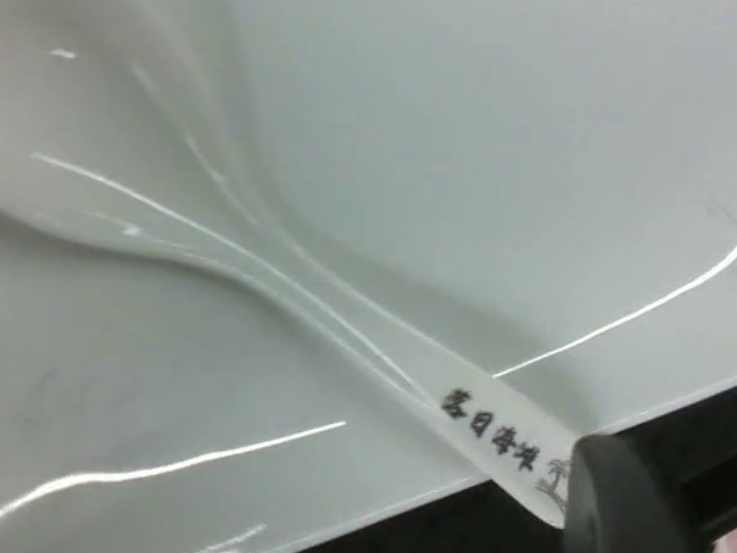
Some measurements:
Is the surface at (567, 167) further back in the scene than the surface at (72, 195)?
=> Yes
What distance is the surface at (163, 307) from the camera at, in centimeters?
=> Its depth is about 20.7 cm.
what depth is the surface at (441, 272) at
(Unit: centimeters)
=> Roughly 23.5 cm.
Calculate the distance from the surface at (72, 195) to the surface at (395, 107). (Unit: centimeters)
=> Just about 6.6 cm.
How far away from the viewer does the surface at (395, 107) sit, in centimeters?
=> Looks like 21.9 cm.
